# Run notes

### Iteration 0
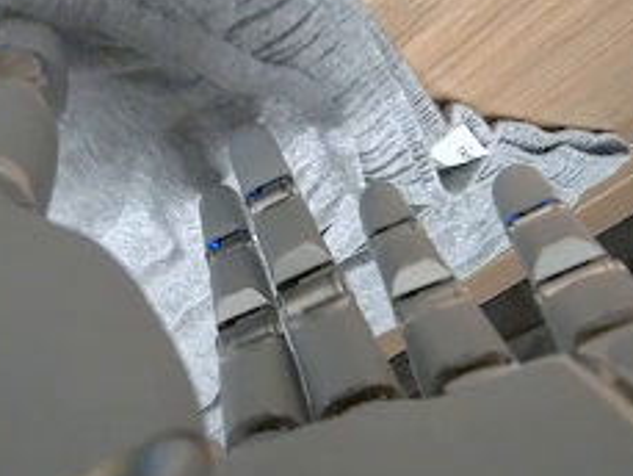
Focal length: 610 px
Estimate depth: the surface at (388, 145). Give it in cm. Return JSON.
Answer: {"value_cm": 24.6}
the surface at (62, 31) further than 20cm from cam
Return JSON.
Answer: {"value": false}
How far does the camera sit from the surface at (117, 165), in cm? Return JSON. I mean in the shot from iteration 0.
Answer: {"value_cm": 17.4}

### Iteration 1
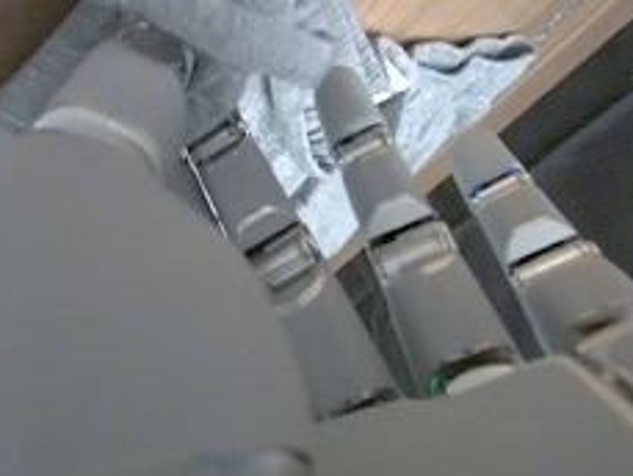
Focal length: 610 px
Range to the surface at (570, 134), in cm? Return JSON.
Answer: {"value_cm": 74.3}
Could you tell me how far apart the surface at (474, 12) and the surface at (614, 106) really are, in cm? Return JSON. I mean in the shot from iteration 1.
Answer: {"value_cm": 45.3}
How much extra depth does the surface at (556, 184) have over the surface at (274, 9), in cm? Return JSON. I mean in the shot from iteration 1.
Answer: {"value_cm": 61.6}

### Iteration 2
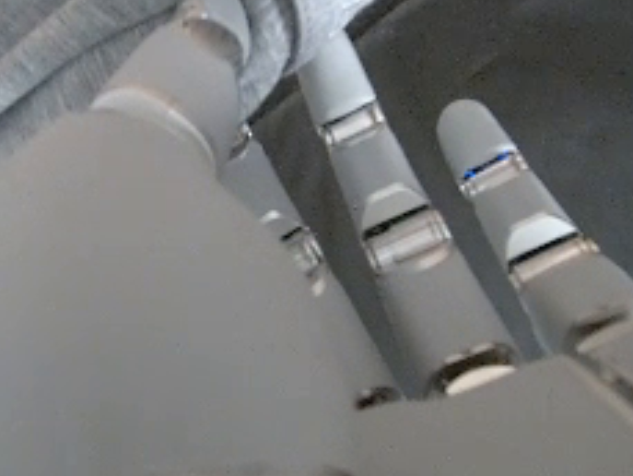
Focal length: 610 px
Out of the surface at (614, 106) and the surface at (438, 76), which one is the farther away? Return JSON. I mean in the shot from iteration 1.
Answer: {"value": "surface at (614, 106)"}

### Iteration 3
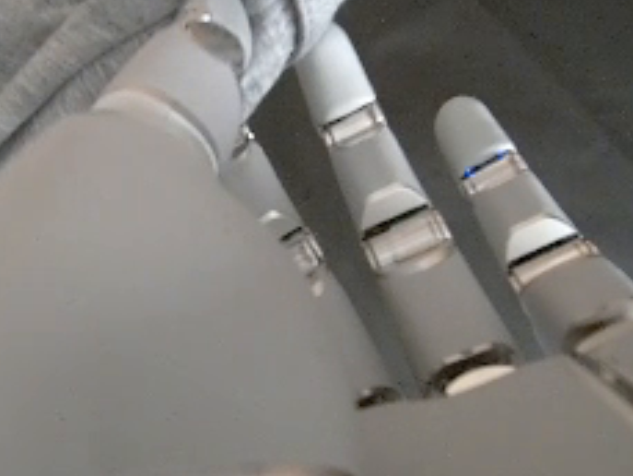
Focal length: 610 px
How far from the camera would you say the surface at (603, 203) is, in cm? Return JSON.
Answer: {"value_cm": 54.0}

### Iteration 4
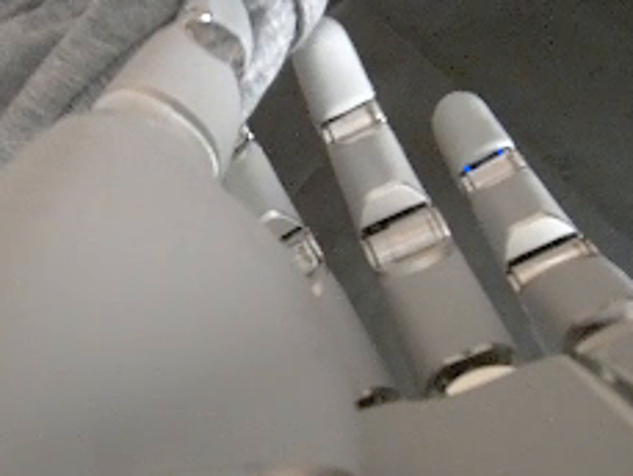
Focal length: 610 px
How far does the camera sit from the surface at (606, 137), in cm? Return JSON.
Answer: {"value_cm": 53.4}
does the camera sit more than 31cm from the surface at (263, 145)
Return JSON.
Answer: {"value": true}
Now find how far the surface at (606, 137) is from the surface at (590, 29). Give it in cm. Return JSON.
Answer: {"value_cm": 8.4}
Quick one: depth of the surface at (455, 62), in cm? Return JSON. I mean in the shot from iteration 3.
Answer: {"value_cm": 57.6}
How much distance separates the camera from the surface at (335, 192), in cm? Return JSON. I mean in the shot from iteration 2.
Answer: {"value_cm": 65.0}

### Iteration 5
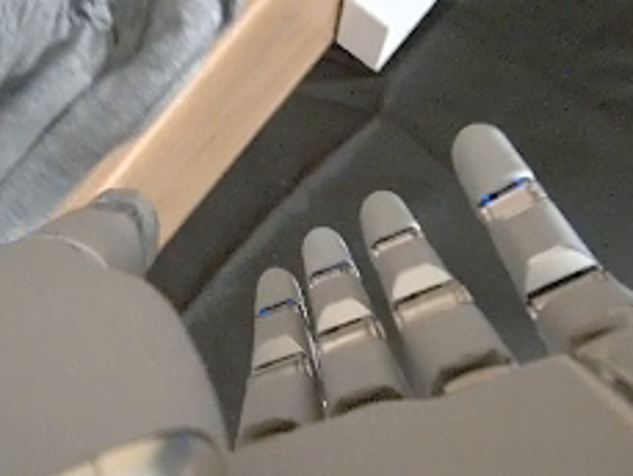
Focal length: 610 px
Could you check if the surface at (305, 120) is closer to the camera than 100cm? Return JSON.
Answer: {"value": true}
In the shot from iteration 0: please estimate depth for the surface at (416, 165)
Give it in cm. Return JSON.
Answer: {"value_cm": 25.6}
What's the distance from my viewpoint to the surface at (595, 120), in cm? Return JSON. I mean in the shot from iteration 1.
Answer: {"value_cm": 73.7}
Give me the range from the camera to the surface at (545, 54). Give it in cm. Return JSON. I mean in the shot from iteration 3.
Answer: {"value_cm": 56.7}
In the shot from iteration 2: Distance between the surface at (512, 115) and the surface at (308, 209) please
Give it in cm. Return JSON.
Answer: {"value_cm": 20.5}
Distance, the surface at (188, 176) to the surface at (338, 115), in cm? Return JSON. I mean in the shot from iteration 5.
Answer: {"value_cm": 16.1}
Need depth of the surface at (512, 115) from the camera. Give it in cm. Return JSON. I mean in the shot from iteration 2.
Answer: {"value_cm": 62.7}
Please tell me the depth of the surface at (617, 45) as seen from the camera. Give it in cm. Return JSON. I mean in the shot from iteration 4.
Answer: {"value_cm": 54.7}
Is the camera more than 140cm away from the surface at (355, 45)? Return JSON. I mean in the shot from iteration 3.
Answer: {"value": false}
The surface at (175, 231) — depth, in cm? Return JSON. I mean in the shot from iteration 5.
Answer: {"value_cm": 51.9}
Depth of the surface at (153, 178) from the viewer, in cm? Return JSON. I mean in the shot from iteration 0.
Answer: {"value_cm": 18.6}
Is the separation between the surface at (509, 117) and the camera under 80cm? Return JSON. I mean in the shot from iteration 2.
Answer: {"value": true}
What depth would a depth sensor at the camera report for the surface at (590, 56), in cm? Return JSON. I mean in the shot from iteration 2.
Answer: {"value_cm": 62.2}
